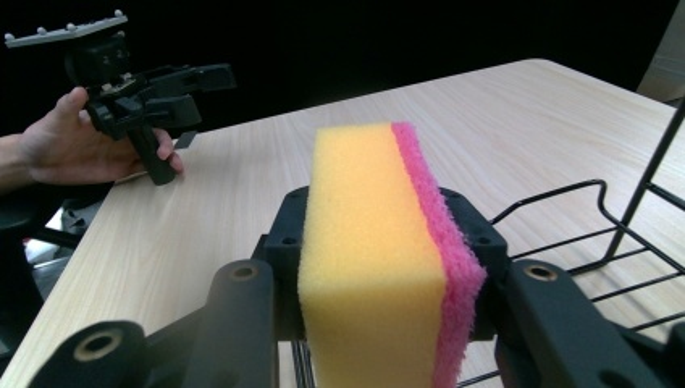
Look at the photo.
I need to know which of the sponge at (380, 249) and the spot at pixel (165, 112) is farther from the camera.
the spot at pixel (165, 112)

The spot at pixel (146, 86) — depth? Roughly is fine.
340 millimeters

Would you say the spot at pixel (519, 236) sits under 100 millimeters away from the camera? (yes/no)
no

Find out if the spot at pixel (479, 134) is farther than 470 millimeters from the camera
(yes/no)
no

the depth at the spot at pixel (231, 249)? Roughly is fine.
284 millimeters

whether the spot at pixel (411, 162) is farther from the viewer than the spot at pixel (88, 128)
(yes/no)
no

